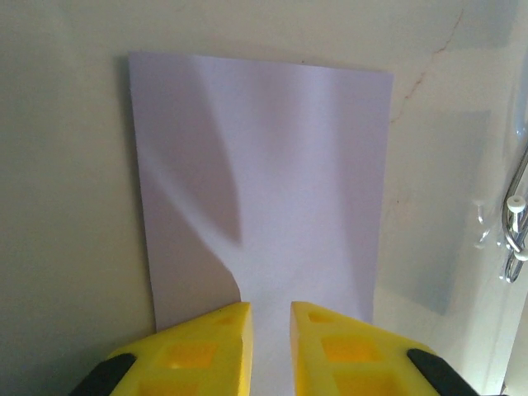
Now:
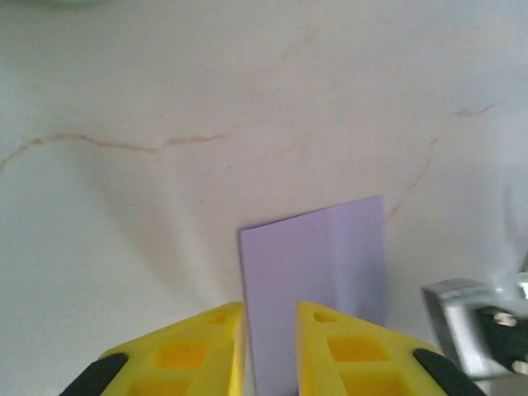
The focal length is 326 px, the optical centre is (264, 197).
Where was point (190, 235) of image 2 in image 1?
[49, 16]
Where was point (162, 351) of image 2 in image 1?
on the gripper
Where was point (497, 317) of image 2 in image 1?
moved
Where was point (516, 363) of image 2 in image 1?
moved
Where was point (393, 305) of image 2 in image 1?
[405, 232]
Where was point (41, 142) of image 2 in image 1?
out of view
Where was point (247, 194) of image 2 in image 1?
out of view
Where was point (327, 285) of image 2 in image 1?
[335, 192]
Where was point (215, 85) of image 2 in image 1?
out of view
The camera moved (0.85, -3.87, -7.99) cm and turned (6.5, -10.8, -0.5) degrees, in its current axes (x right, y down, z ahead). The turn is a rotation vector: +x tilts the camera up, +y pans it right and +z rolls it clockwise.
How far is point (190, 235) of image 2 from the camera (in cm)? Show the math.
Match in image 1: (49, 16)
Lens distortion: small
Without the rotation = (49, 16) rotated by (-6.5, 10.8, 0.5) degrees = (138, 74)
Disparity in y = 74 - 235 = -161 px
Pixels from centre = 74 - 197 = -123 px
Depth = (focal length · move down - pixels from centre · move ahead) / disparity = (326 · (-3.87) - (-123) · (-7.99)) / (-161) = (-1261.62 - 982.77) / (-161) = -2244.39 / (-161) = 13.9 cm
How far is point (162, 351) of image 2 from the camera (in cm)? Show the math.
Match in image 1: it moves with the camera, so can't triangulate
Depth ≈ 6.8 cm
